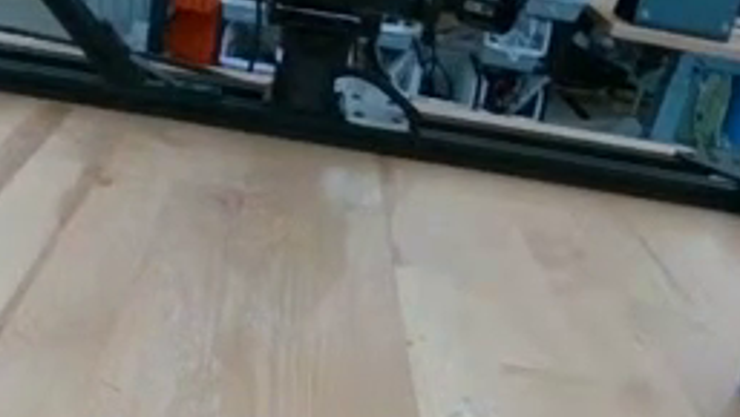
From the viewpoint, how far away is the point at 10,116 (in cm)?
66.5

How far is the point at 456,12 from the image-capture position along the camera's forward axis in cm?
58.9

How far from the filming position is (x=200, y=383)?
393mm

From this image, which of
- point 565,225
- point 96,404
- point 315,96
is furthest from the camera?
point 315,96

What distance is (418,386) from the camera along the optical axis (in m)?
0.428

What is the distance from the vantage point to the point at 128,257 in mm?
491

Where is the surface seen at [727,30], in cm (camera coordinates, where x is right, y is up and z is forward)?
(84.6, 41.8, 240.2)

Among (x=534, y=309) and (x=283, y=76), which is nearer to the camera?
(x=534, y=309)

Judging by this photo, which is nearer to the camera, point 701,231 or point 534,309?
point 534,309

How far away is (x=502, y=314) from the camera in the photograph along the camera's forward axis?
1.703ft

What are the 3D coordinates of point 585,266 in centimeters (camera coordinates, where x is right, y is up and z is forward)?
(13.6, -3.8, 61.2)

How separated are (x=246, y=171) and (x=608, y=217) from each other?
0.879 ft

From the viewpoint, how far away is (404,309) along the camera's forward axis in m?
0.502

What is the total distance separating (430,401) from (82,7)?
0.449 metres

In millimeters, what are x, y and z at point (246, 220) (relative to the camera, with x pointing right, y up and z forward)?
(-77, -8, 569)

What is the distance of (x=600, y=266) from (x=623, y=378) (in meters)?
0.148

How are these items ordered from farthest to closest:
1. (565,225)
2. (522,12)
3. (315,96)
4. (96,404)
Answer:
(315,96) → (565,225) → (522,12) → (96,404)

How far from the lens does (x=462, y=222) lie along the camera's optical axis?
64.1 centimetres

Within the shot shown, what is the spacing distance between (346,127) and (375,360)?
1.096 feet

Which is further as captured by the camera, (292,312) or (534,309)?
(534,309)

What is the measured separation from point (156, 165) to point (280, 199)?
3.54 inches

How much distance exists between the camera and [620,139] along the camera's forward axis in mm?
862

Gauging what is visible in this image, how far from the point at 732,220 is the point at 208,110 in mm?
419
